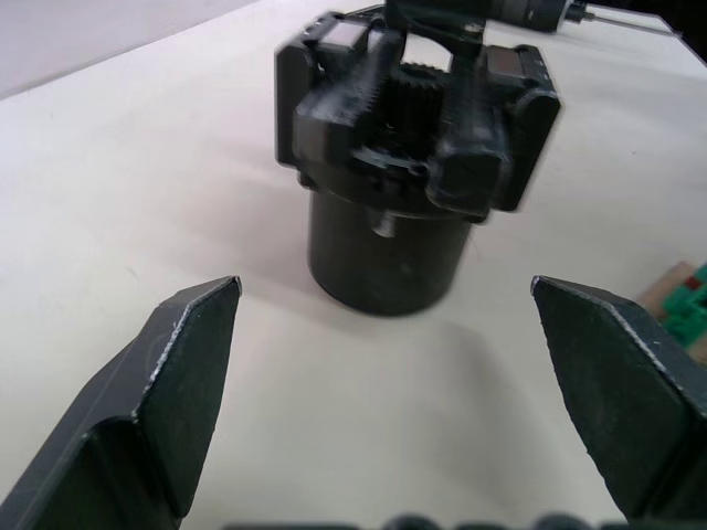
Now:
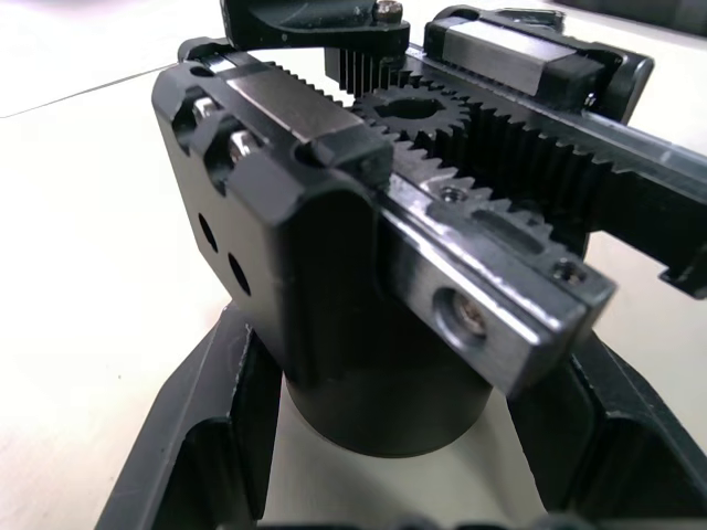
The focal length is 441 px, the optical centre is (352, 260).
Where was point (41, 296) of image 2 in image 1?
[112, 277]
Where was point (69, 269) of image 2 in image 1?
[122, 252]
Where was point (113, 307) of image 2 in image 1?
[188, 272]
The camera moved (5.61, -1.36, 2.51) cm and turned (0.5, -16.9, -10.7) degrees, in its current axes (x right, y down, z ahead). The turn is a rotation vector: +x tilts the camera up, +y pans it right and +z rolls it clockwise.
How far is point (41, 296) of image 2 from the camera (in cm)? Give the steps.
Same point in image 1: (112, 277)
Lens distortion: small
Corrected for the turn = (112, 277) rotated by (-0.5, 16.9, 10.7) degrees = (261, 250)
Shift in x = 261 - 41 = 220 px
Pixels from centre = 261 - 352 = -91 px
Depth = (focal length * move right - pixels from centre * move ahead) / shift = (441 * 5.61 - (-91) * 2.51) / 220 = (2474.01 - (-228.41)) / 220 = 2702.42 / 220 = 12.3 cm
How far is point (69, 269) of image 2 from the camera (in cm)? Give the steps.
Same point in image 1: (122, 252)
Lens distortion: small
Corrected for the turn = (122, 252) rotated by (-0.5, 16.9, 10.7) degrees = (273, 229)
Shift in x = 273 - 69 = 204 px
Pixels from centre = 273 - 352 = -79 px
Depth = (focal length * move right - pixels from centre * move ahead) / shift = (441 * 5.61 - (-79) * 2.51) / 204 = (2474.01 - (-198.29)) / 204 = 2672.3 / 204 = 13.1 cm
